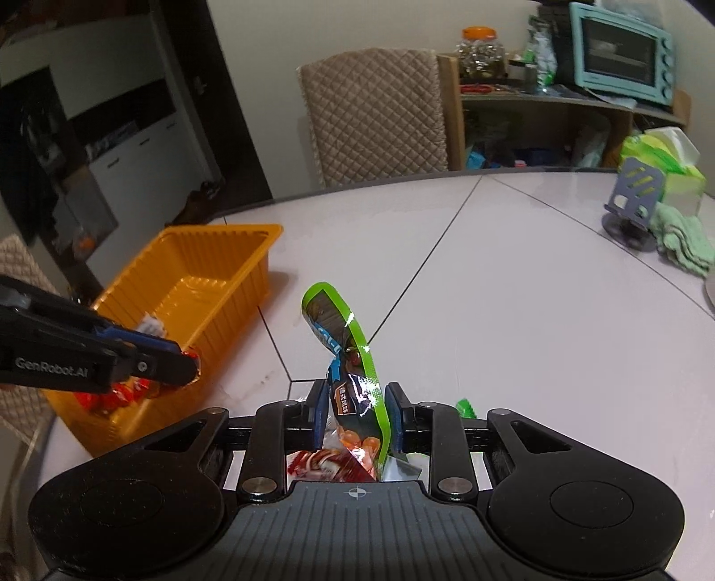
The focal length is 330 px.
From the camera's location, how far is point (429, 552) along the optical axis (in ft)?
0.133

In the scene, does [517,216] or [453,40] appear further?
[453,40]

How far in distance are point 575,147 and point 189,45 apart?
2.967m

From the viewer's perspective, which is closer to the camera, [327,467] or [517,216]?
[327,467]

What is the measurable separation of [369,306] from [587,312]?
0.208 m

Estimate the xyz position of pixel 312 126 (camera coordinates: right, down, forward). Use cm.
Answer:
(-14.5, -58.1, 94.4)

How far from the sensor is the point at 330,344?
145 mm

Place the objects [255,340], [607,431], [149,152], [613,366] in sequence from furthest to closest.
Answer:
[149,152] > [255,340] > [613,366] > [607,431]

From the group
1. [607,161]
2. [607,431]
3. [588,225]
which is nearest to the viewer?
[607,431]

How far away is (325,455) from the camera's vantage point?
7.75 inches

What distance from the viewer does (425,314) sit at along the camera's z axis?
11.56 inches

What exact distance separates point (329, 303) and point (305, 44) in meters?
1.226

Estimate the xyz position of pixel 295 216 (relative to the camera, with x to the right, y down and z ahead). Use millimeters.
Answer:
(-93, -138, 477)

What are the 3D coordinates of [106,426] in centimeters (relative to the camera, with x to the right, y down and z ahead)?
(-24.5, 11.3, 24.1)

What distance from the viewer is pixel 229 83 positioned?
2.206 m

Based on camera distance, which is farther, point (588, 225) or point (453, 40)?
point (453, 40)

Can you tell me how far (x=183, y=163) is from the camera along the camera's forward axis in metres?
2.418

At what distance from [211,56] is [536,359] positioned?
3.135 m

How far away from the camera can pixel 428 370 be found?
9.98 inches

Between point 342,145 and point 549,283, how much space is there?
89.1cm

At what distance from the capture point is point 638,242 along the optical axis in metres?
0.294

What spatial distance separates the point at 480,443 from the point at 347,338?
0.240 ft

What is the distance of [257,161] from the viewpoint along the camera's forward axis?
272.5 cm
